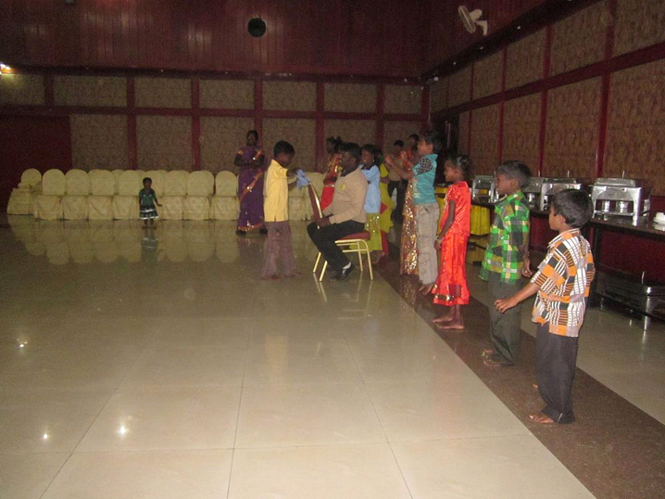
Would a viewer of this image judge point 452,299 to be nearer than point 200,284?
Yes

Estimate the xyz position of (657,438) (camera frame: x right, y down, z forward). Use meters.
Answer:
(1.43, 0.83, 2.45)

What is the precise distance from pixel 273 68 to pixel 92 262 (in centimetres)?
615

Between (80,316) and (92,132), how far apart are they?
8.24m

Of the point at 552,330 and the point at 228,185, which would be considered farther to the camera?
the point at 228,185

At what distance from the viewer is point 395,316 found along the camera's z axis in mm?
4285

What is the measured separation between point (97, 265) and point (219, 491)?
4.53 m

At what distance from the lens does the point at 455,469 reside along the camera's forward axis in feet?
7.14

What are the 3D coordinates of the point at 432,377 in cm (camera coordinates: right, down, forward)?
(56, 71, 311)

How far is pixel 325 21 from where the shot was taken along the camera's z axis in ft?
35.4

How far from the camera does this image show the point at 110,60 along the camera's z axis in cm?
1056

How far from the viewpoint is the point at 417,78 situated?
37.4 feet

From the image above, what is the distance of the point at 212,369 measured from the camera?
3.16 meters

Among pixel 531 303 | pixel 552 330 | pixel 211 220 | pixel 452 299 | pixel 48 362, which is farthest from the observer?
pixel 211 220

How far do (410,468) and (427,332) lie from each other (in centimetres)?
178

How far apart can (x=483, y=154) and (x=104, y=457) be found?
7.45 m

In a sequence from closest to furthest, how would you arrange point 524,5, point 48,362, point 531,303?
point 48,362 → point 531,303 → point 524,5

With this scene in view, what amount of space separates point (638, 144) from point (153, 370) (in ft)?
15.0

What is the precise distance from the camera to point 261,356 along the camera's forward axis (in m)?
3.37

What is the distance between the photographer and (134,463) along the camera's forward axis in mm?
2191

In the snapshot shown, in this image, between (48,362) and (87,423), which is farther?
(48,362)

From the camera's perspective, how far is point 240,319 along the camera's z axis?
13.6 feet

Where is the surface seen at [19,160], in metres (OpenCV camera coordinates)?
(-6.57, -1.86, 11.66)
